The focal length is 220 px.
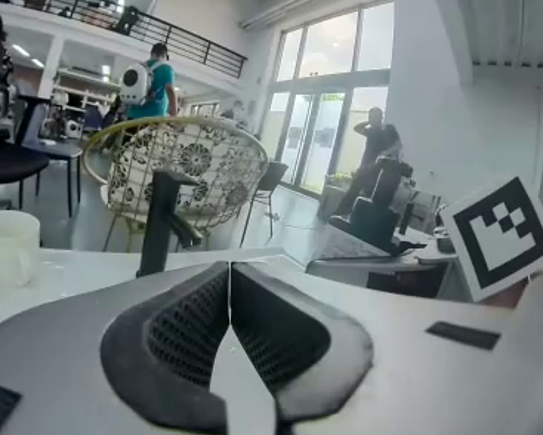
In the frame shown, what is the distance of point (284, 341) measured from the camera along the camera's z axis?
86 millimetres

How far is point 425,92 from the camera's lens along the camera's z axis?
274.7cm

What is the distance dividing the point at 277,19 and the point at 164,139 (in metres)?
6.263

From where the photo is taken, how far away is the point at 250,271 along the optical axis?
10.6 cm

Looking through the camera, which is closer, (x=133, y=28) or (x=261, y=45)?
(x=133, y=28)

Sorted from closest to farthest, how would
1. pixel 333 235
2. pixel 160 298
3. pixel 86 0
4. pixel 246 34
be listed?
pixel 160 298, pixel 333 235, pixel 86 0, pixel 246 34

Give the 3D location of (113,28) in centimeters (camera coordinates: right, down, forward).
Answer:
(-338.2, -395.9, 289.4)

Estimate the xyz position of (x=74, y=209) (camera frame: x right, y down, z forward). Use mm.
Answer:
(-1359, 29, 1227)

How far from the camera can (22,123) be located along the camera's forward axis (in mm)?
623

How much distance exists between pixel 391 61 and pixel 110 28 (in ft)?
19.341

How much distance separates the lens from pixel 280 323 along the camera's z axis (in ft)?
0.286

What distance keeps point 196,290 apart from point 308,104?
5227 millimetres

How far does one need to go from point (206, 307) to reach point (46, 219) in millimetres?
1546

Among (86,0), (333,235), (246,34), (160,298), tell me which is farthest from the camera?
(246,34)

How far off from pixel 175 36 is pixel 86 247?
5.400 m

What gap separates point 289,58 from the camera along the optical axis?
185.94 inches

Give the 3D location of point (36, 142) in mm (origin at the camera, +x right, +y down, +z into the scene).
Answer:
(-1387, -348, 832)

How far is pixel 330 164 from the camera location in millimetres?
4431

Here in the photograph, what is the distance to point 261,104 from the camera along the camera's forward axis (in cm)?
510.8

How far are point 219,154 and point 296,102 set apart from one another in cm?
505.5

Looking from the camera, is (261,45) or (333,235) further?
(261,45)

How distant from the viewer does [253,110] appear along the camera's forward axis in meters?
5.275

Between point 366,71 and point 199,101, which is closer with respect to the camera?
point 366,71
